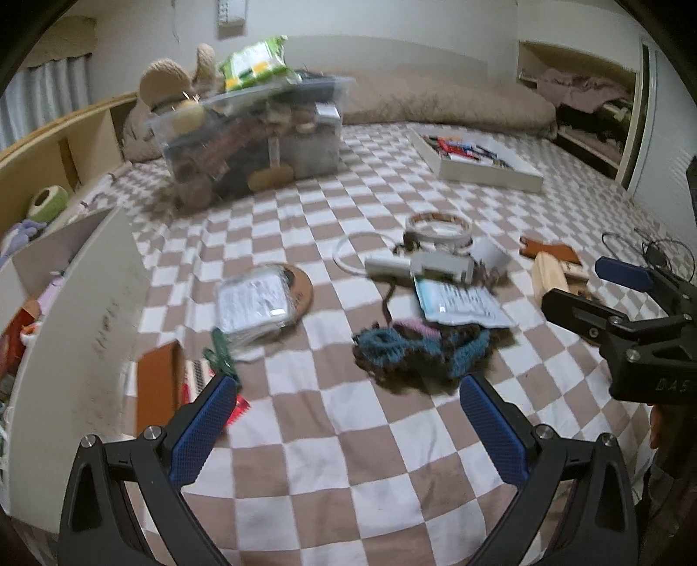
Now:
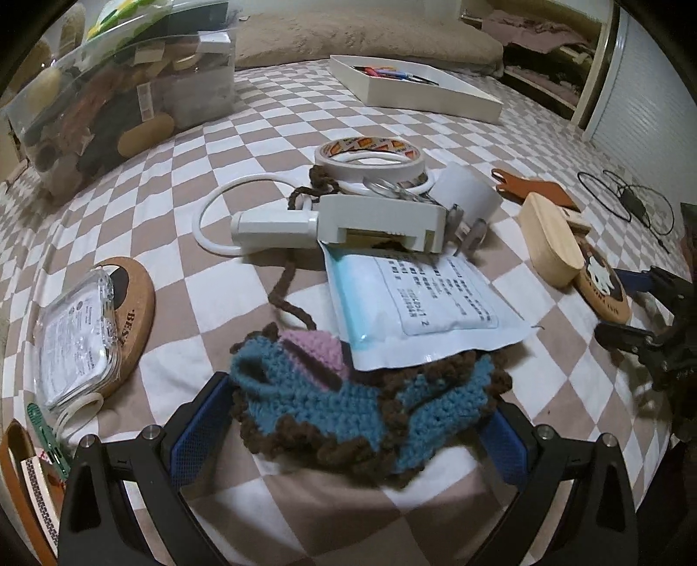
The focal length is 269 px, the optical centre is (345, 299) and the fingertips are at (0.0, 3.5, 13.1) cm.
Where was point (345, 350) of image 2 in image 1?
[422, 315]
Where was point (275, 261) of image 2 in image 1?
[384, 280]
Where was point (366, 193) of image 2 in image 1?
[435, 250]
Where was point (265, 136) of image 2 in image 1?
[370, 201]
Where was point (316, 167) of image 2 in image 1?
[408, 233]
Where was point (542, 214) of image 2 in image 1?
[544, 267]
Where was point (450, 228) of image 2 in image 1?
[479, 273]
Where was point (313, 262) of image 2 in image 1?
[405, 283]
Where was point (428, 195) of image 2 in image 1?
[470, 254]
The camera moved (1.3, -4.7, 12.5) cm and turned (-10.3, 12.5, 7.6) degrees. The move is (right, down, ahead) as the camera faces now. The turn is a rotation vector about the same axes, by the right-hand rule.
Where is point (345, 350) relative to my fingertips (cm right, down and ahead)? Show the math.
Same point in image 1: (422, 315)
Lens distortion: small
Corrected for the turn = (422, 315) rotated by (10.3, -12.5, -7.6) degrees = (360, 260)
Shift in y = 260 - 350 = -90 px
Pixels from centre = 260 - 299 = -39 px
Depth = (focal length * move down - pixels from centre * move ahead) / shift = (269 * (-4.7) - (-39) * 12.5) / (-90) = (-1264.3 - (-487.5)) / (-90) = -776.8 / (-90) = 8.6 cm
Right of the camera = (x - centre x) * depth / focal length = (345 - 345) * 8.6 / 269 = 0.0 cm
Down from the camera = (y - centre y) * depth / focal length = (350 - 299) * 8.6 / 269 = 1.6 cm
Offset = (right, down, depth) - fingertips = (0.0, 1.6, 8.6) - (0.0, 3.5, 13.1) = (0.0, -1.9, -4.5) cm
Between the fingers? no
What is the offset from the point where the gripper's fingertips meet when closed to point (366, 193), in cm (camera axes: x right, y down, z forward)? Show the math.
Same point in image 1: (435, 250)
Lens distortion: small
Corrected for the turn = (435, 250) rotated by (10.3, -12.5, -7.6) degrees = (366, 193)
Shift in x = 366 - 366 = 0 px, too small to triangulate
Depth ~ 17.1 cm
Right of the camera ~ 1.4 cm
Down from the camera ~ -7.2 cm
Offset = (right, down, depth) - fingertips = (1.4, -7.2, 17.1) - (0.0, 3.5, 13.1) = (1.4, -10.7, 4.0) cm
Between the fingers? no
